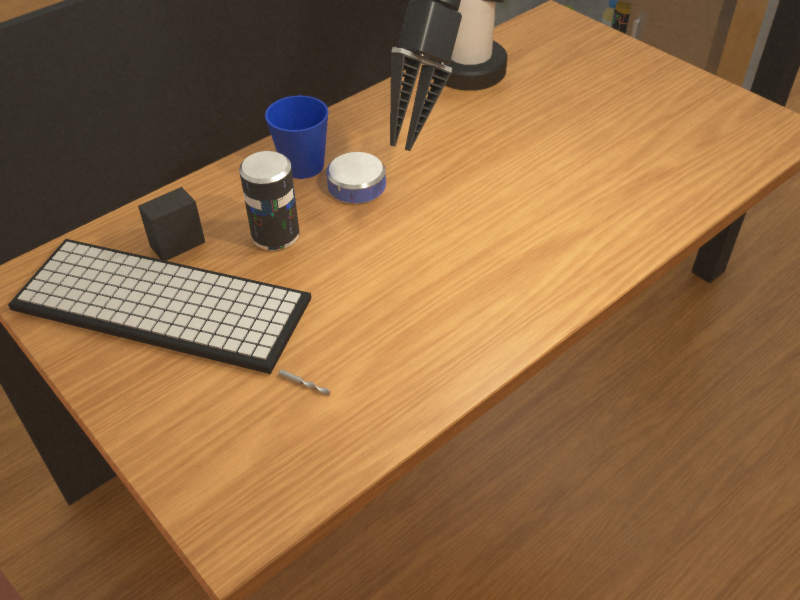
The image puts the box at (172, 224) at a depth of 1110 millimeters.
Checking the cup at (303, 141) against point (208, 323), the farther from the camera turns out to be the cup at (303, 141).
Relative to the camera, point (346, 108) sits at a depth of 1388 millimeters.
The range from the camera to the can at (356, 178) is 1203 millimeters.
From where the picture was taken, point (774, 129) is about 1333 millimeters away.
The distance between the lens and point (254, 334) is 1024 millimeters.
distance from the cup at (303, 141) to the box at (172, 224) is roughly 223 millimeters
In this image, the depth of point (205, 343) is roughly 1015 millimeters.
